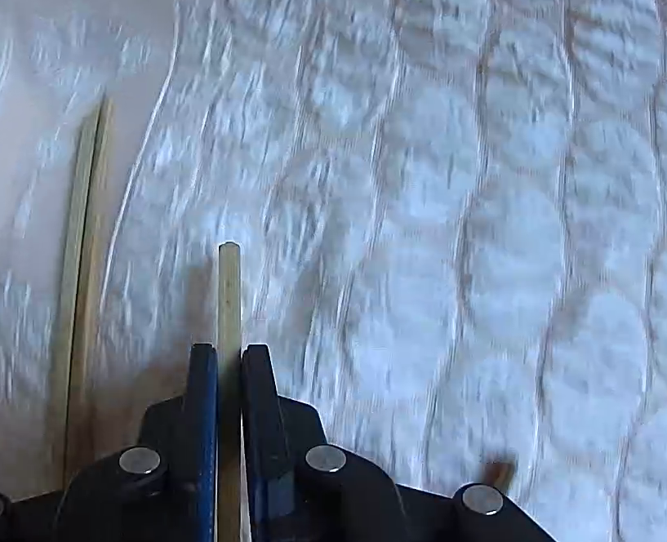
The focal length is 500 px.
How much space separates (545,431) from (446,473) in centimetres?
2.7

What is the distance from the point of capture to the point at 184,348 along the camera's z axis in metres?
0.137

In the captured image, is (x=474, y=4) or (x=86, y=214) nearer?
(x=474, y=4)

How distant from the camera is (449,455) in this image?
119 mm

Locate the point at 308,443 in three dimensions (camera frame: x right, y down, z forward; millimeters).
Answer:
(-4, 34, 95)

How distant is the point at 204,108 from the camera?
0.154 meters

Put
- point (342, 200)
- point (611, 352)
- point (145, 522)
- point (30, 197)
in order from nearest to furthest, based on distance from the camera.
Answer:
point (145, 522), point (611, 352), point (342, 200), point (30, 197)

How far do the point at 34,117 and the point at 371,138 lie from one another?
0.137 metres

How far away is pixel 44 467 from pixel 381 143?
0.145m

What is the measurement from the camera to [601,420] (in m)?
0.114

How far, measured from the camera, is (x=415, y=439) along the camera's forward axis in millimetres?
121

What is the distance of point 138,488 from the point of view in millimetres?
76

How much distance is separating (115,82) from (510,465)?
18.0 cm

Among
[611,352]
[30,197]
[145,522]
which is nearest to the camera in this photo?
[145,522]

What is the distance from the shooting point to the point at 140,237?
0.488 ft

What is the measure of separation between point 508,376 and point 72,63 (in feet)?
0.629

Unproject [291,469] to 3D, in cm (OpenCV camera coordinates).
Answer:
(-0.6, 3.5, 8.4)

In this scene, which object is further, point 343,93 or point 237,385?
point 343,93

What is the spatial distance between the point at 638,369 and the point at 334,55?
126mm

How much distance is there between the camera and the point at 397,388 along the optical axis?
0.126m

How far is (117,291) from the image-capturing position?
0.145 meters

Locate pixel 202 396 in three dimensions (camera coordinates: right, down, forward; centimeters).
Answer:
(-2.7, 2.7, 10.4)

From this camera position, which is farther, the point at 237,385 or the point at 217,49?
the point at 217,49
